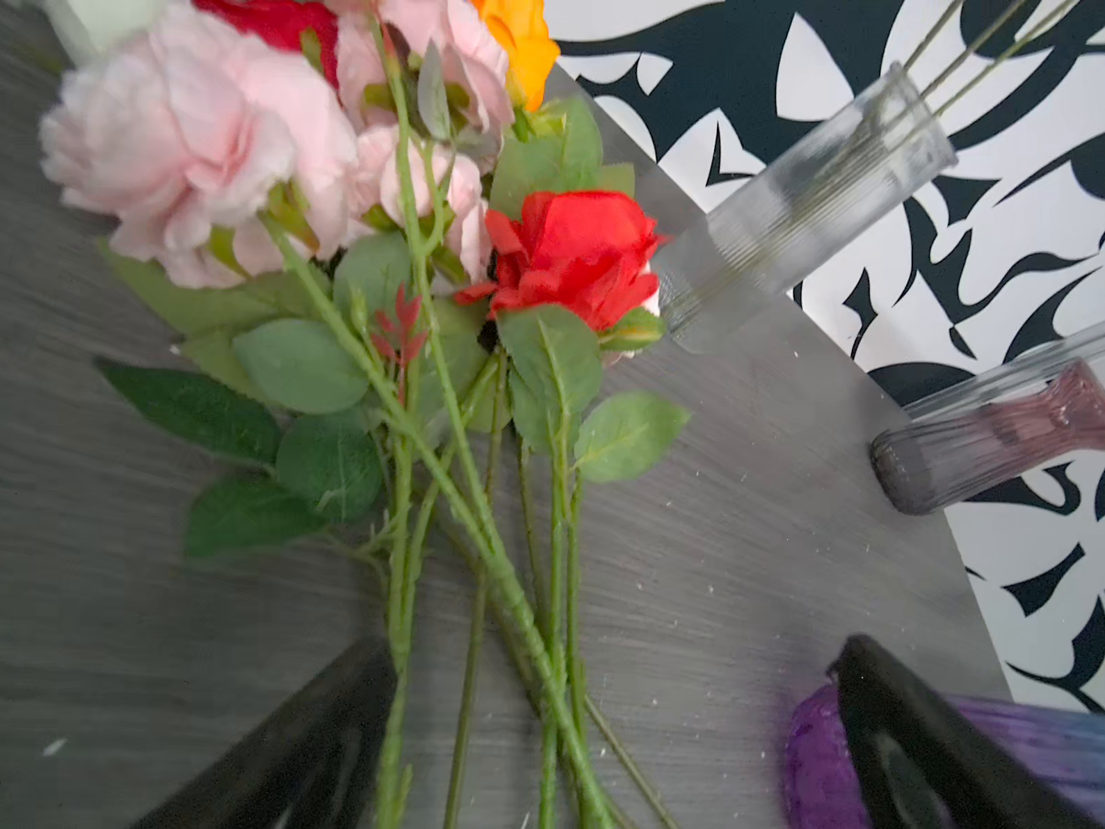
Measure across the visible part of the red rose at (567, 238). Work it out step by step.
Real size ≈ 4.3 cm
Edges: (555, 303), (576, 192)
Size in the image = √((576 - 555)² + (303 - 192)²) = 113 px
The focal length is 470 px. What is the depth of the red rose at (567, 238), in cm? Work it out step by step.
Depth = focal length · real size / size in the image = 470 · 4.3 / 113 = 17.9 cm
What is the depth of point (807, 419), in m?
0.500
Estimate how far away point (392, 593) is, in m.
0.154
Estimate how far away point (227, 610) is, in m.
0.137
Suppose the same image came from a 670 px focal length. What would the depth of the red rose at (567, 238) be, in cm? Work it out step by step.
Depth = focal length · real size / size in the image = 670 · 4.3 / 113 = 25.5 cm
